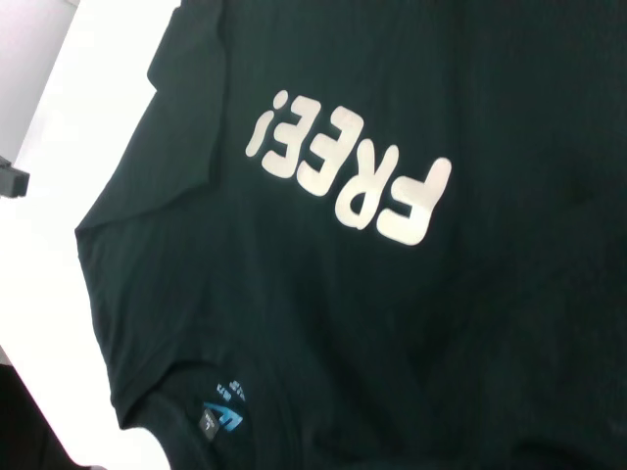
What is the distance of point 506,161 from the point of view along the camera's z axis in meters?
0.276

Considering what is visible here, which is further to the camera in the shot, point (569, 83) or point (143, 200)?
point (143, 200)

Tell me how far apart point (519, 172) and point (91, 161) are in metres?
0.466

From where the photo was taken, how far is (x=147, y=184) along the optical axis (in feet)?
1.638

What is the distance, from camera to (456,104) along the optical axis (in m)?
0.306

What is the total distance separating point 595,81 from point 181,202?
0.302 metres

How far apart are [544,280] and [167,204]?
31.1 cm

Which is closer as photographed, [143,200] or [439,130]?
[439,130]

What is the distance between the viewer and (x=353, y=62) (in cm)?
37.0

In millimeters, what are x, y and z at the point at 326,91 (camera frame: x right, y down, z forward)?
(5, -93, 379)

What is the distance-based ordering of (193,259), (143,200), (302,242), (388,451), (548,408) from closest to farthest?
(548,408), (388,451), (302,242), (193,259), (143,200)

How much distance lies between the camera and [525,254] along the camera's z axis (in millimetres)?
256

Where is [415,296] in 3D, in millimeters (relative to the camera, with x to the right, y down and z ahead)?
(46, 29, 286)

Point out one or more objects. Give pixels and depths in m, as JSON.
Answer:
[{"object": "shirt", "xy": [392, 343], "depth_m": 0.288}, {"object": "blue neck label", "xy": [223, 416], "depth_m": 0.356}]

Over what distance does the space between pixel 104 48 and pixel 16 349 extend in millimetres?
331

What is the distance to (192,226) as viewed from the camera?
43.7cm

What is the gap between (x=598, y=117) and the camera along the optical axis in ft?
0.833

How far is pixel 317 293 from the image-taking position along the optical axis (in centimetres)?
33.1
